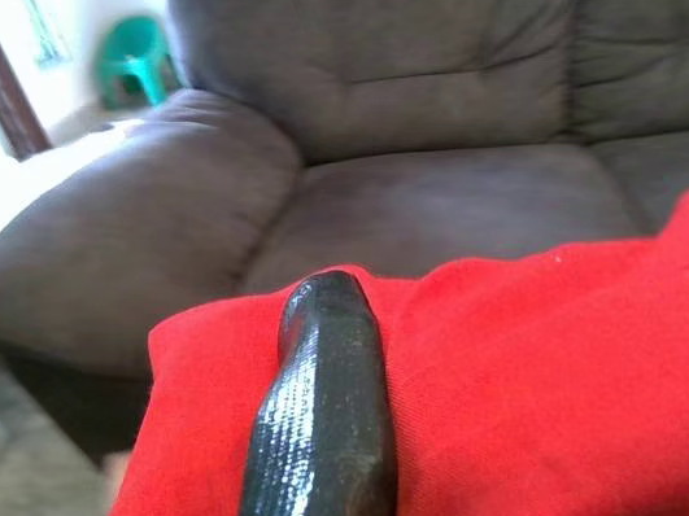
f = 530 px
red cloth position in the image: (540,392)
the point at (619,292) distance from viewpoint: 67 mm.
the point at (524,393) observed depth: 60 mm.
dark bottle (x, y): Not in this picture.
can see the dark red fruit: NO.
